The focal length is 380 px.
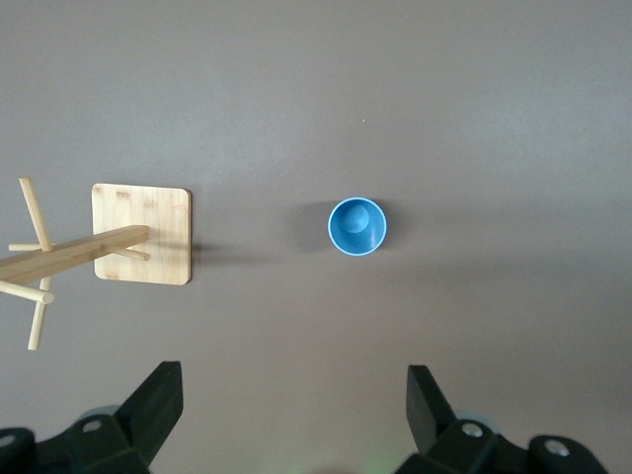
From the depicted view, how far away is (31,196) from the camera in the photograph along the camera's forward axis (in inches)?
15.24

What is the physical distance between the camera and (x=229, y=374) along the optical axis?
0.677 metres

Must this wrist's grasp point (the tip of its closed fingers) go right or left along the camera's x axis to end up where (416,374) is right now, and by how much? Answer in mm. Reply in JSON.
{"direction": "right", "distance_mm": 46}

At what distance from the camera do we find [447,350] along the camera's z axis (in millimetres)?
652

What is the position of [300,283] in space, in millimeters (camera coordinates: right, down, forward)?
(-31, 71, 642)

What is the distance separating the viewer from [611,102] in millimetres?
572

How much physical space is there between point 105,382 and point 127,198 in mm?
342

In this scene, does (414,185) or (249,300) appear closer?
(414,185)

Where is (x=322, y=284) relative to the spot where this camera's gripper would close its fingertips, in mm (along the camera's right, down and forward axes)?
(16, 11, 477)

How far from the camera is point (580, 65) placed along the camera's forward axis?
56.5 centimetres

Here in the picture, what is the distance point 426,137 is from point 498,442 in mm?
547

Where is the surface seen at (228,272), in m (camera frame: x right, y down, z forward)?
(-0.152, 0.052, 0.643)

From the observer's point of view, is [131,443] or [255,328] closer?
[131,443]

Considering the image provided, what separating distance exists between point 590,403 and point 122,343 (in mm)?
824

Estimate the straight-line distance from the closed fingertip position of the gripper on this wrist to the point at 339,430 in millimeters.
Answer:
594

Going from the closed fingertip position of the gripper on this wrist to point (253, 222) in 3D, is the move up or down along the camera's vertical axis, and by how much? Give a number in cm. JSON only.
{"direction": "up", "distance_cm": 9.3}

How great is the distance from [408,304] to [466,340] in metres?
0.119

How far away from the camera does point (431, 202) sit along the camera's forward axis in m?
0.610

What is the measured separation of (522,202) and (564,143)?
0.351ft

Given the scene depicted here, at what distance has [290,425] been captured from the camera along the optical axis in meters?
0.689

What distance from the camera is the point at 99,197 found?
0.620 m

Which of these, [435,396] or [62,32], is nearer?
[435,396]

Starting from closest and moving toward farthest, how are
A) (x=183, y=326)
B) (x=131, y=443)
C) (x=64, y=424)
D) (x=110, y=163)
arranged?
(x=131, y=443), (x=110, y=163), (x=183, y=326), (x=64, y=424)

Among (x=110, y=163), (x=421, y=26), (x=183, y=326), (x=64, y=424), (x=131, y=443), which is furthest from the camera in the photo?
(x=64, y=424)

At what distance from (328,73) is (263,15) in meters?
0.129

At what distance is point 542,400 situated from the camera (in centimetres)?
66.1

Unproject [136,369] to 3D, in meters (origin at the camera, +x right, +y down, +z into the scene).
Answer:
(-0.327, 0.231, 0.682)
